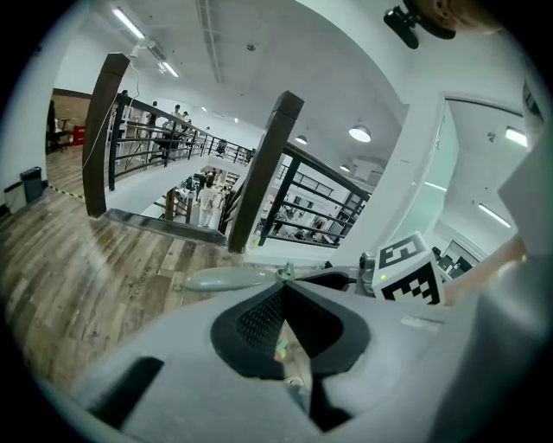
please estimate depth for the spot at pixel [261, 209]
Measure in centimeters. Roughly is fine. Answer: 109 centimeters
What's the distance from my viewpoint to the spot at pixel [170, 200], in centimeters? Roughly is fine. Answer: 239 centimeters
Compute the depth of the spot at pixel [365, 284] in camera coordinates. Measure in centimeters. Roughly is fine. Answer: 13 centimeters
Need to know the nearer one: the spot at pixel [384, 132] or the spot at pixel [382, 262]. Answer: the spot at pixel [382, 262]
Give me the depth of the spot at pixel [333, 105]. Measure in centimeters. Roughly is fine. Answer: 294 centimeters
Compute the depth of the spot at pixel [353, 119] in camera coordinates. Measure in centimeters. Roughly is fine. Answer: 305 centimeters
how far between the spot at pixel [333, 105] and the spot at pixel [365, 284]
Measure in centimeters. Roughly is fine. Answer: 464 centimeters
